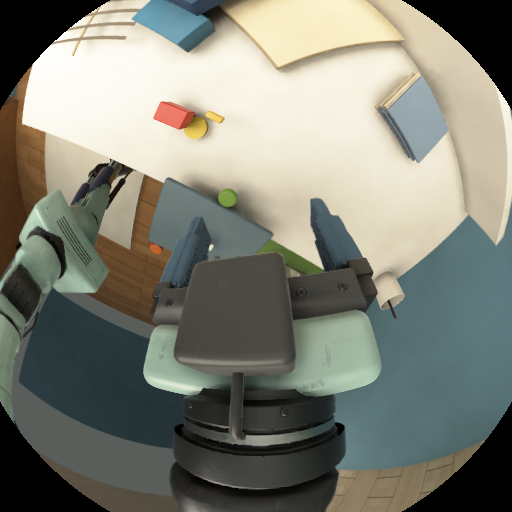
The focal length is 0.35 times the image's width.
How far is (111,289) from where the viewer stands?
6.726 feet

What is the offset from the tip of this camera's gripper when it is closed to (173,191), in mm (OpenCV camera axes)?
(-138, -74, 104)

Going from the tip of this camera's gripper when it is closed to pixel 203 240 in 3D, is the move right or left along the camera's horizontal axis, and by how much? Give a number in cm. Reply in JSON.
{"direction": "left", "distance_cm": 4.6}

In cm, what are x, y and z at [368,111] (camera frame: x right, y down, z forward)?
(20.0, -25.7, 19.5)

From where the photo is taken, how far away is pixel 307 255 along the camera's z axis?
0.451 metres

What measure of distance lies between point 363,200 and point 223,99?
34.1 centimetres

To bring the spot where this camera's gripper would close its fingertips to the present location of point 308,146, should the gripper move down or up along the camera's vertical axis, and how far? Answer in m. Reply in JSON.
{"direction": "up", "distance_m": 0.159}

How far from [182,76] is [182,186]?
201 mm

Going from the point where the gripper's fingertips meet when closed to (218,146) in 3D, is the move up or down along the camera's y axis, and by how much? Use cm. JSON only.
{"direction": "up", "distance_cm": 15.7}

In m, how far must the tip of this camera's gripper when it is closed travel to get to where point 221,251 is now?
0.215

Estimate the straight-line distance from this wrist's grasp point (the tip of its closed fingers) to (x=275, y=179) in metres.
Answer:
0.194

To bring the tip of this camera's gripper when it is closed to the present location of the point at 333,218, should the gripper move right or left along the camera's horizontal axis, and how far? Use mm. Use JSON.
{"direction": "right", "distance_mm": 53}

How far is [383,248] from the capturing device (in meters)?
0.430

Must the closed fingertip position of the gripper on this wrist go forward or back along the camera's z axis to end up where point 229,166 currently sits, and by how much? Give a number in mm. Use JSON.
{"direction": "forward", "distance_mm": 136}

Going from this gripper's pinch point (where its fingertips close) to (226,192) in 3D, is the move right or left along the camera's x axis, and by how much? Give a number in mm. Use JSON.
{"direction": "left", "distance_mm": 48}

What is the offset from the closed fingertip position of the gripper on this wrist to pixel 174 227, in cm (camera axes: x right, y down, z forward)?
(-15.7, -2.2, 15.7)

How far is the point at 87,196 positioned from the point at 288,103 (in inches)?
27.05

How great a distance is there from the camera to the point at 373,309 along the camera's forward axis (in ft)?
2.795

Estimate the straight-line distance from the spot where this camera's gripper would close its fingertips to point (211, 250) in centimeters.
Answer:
22.1

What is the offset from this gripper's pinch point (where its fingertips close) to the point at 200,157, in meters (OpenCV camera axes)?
(-0.101, -0.145, 0.121)
